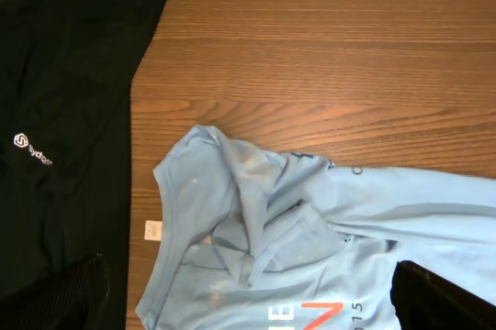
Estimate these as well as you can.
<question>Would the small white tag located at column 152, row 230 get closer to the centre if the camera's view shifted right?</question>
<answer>no</answer>
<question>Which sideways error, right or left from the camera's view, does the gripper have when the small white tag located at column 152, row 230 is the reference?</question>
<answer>right</answer>
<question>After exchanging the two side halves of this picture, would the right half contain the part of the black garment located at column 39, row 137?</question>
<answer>yes</answer>
